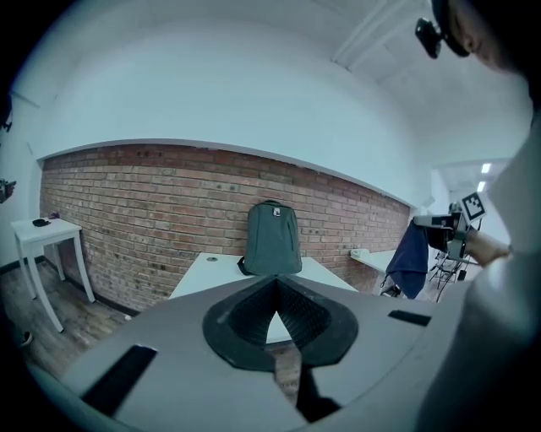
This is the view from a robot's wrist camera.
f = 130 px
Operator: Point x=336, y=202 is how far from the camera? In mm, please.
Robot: Approximately 981 mm.
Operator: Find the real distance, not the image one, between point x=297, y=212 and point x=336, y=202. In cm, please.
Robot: Approximately 37.8 cm.
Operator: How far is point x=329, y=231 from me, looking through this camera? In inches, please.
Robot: Approximately 38.5 in.
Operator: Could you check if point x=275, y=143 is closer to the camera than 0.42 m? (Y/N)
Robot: N.
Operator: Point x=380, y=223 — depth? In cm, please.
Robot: Approximately 116.6 cm.
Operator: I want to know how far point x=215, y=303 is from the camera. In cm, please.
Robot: Approximately 6.1 cm.
